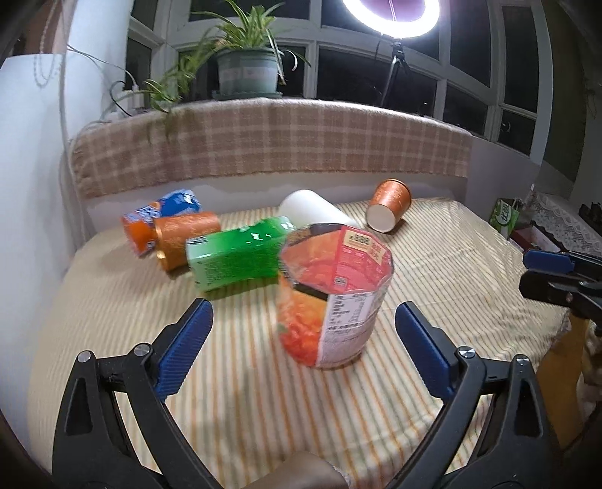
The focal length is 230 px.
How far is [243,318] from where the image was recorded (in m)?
0.22

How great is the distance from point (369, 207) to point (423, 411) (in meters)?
0.29

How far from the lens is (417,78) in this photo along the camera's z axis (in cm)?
102.5

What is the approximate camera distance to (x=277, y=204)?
0.44 meters

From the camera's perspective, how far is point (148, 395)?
45 millimetres

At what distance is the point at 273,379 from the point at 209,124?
14.33 inches

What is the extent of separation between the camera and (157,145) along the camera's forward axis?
313mm

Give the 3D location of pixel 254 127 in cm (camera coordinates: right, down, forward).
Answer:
(-8.0, -18.5, 34.7)

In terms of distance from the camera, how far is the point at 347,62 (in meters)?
0.91

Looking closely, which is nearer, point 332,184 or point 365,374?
point 365,374

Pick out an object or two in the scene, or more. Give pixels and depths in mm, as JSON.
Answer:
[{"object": "blue-orange snack tube", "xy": [142, 230], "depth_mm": 256}, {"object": "green box", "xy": [241, 256], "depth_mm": 224}, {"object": "striped tablecloth", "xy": [263, 395], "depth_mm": 151}]

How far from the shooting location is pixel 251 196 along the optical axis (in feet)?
1.36

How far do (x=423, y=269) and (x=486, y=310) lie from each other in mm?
111

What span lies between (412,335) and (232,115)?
0.38 metres

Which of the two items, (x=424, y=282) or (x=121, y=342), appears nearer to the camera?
(x=121, y=342)

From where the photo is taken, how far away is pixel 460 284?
0.26m

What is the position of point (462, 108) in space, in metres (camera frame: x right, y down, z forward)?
(1.150, -0.939, 1.163)

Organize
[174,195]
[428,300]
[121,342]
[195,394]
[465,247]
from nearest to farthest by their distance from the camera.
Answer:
[195,394] → [121,342] → [428,300] → [174,195] → [465,247]
